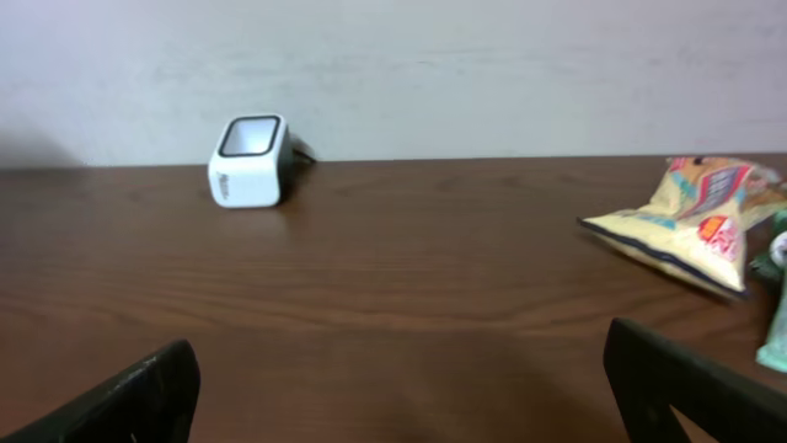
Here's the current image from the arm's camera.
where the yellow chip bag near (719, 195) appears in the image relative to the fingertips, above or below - Above
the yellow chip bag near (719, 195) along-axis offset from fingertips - 267 mm
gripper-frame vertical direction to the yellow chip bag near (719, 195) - Down
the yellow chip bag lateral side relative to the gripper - Right
